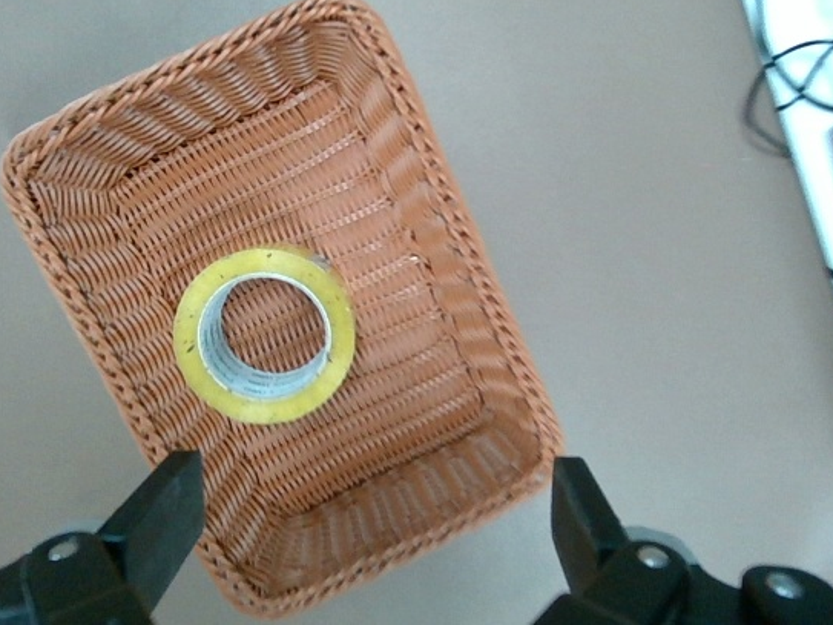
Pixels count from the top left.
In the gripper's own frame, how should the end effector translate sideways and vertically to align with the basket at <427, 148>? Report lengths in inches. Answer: 0.7 inches to the right, 4.5 inches up
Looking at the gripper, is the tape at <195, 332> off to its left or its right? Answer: Left
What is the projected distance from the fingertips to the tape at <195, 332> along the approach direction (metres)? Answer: 0.207 metres
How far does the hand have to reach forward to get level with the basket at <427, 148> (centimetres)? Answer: 21.3 centimetres
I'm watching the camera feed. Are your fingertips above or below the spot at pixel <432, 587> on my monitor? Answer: Above
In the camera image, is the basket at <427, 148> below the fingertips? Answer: No
